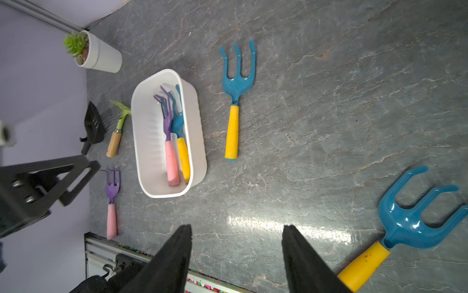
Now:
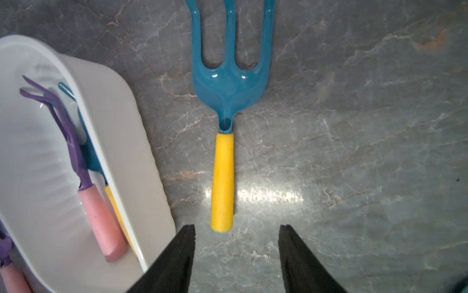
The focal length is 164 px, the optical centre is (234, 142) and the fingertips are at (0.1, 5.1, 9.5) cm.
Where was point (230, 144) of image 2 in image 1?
[236, 110]
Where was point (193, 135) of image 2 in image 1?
[221, 111]
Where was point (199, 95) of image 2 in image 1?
[225, 91]
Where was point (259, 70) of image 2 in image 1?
[250, 76]
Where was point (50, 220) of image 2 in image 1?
[149, 157]
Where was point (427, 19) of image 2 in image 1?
[319, 47]
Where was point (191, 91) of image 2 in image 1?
[221, 90]
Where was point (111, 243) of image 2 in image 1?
[173, 174]
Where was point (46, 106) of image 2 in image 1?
[160, 103]
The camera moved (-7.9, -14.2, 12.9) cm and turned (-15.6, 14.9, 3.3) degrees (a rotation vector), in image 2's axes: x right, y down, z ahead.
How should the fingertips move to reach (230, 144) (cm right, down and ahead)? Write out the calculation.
In image 1: (236, 110)
Lens distortion: small
Corrected for the turn = (236, 110) rotated by (15.6, -14.9, -3.3) degrees = (187, 59)
Disparity in y = 59 - 144 = -85 px
Pixels from centre = 59 - 142 = -83 px
Depth = (focal length * move down - pixels from centre * move ahead) / disparity = (164 * (-14.2) - (-83) * 12.9) / (-85) = (-2328.8 - (-1070.7)) / (-85) = -1258.1 / (-85) = 14.8 cm
Right of the camera = (x - centre x) * depth / focal length = (230 - 234) * 14.8 / 164 = -0.4 cm
Down from the camera = (y - centre y) * depth / focal length = (144 - 142) * 14.8 / 164 = 0.2 cm
Offset = (right, down, depth) - fingertips = (-0.4, 0.2, 14.8) - (0.1, 5.1, 9.5) = (-0.5, -4.9, 5.3) cm
Is that point where the fingertips would close? no
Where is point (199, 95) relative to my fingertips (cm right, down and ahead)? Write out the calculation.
In image 1: (225, 91)
Lens distortion: small
Corrected for the turn = (225, 91) rotated by (15.6, -14.9, -3.3) degrees = (171, 33)
Disparity in y = 33 - 95 = -62 px
Pixels from centre = 33 - 142 = -109 px
Depth = (focal length * move down - pixels from centre * move ahead) / disparity = (164 * (-14.2) - (-109) * 12.9) / (-62) = (-2328.8 - (-1406.1)) / (-62) = -922.7 / (-62) = 14.9 cm
Right of the camera ≈ -3.2 cm
Down from the camera ≈ -4.0 cm
Offset = (right, down, depth) - fingertips = (-3.2, -4.0, 14.9) - (0.1, 5.1, 9.5) = (-3.3, -9.1, 5.4) cm
Is that point where the fingertips would close? no
